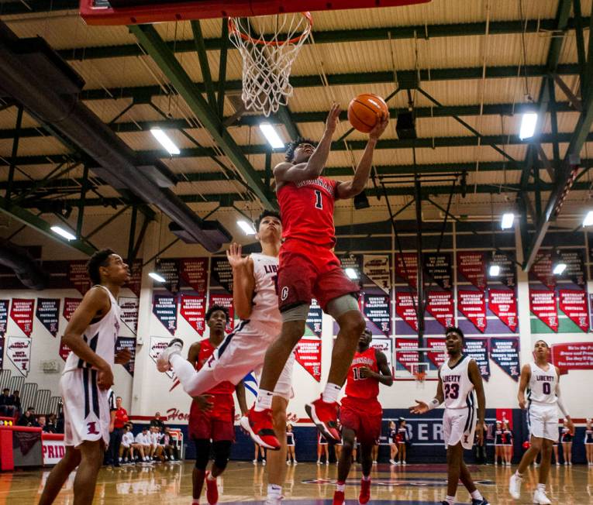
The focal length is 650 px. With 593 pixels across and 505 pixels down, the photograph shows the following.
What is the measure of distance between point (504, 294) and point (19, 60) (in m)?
18.8

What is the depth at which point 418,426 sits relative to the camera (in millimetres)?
23094

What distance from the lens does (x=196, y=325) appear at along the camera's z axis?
25797 mm

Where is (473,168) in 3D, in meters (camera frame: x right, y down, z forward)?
(6.05, -2.88, 22.19)

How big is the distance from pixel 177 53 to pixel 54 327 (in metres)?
15.0

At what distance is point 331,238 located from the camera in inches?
190

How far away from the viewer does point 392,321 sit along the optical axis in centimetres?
2439

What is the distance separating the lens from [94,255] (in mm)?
5227

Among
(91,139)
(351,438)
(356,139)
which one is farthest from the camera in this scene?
(356,139)

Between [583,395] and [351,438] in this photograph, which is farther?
[583,395]

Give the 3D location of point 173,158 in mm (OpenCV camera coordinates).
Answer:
(-4141, -3164, 21766)

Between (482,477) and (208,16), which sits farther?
(482,477)

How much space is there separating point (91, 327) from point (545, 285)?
21.8 m

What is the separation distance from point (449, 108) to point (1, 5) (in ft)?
37.8

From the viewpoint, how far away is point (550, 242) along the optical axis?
24.0 metres

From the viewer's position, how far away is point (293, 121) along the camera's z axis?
1848 cm

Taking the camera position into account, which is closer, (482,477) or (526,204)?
(482,477)

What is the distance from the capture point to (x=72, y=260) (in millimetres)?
26953

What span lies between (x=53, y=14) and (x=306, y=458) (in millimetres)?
16678

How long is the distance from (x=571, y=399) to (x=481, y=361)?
329 centimetres

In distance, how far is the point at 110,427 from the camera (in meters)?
4.97

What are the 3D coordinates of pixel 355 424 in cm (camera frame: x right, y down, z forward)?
(78, 228, 856)

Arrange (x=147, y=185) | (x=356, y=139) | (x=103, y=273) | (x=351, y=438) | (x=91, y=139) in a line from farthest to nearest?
(x=356, y=139)
(x=147, y=185)
(x=91, y=139)
(x=351, y=438)
(x=103, y=273)
